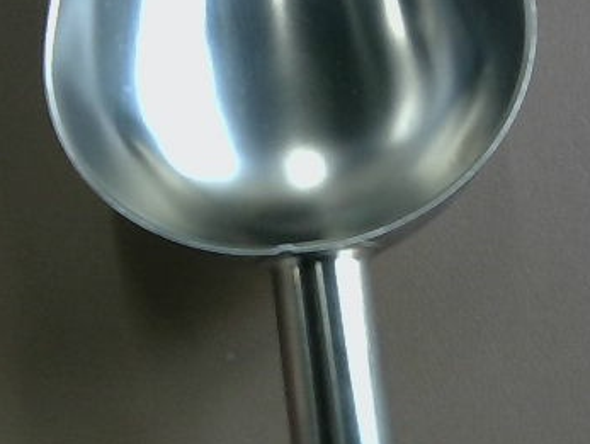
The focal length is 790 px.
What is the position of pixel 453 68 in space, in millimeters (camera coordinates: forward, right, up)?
(169, 34, 33)

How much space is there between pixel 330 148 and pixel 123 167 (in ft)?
0.149

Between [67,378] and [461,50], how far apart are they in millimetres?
120

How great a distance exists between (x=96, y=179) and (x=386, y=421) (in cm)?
7.9

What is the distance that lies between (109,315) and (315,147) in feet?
0.214

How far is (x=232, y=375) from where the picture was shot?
18.8cm

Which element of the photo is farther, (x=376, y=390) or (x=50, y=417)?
(x=50, y=417)

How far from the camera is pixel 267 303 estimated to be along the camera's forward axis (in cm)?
18.9

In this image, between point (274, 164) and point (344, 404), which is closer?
point (344, 404)

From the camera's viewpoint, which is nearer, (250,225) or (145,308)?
(250,225)

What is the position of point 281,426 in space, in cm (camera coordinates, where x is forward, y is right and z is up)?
(18.6, -0.3, -4.7)

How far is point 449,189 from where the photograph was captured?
157 mm

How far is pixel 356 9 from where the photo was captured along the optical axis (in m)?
0.178

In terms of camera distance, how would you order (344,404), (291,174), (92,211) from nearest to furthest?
(344,404) → (291,174) → (92,211)

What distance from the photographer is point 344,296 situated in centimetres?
15.3

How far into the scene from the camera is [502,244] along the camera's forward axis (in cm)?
18.6

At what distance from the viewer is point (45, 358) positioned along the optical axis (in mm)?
193

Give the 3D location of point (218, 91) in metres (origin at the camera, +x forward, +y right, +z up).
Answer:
(0.176, -0.017, 0.030)

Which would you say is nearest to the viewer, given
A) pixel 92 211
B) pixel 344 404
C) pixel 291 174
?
pixel 344 404

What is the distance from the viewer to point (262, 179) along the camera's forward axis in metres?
0.172

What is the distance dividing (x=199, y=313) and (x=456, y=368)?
0.062 metres

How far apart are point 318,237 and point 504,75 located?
0.051 metres

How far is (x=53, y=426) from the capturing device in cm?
19.1
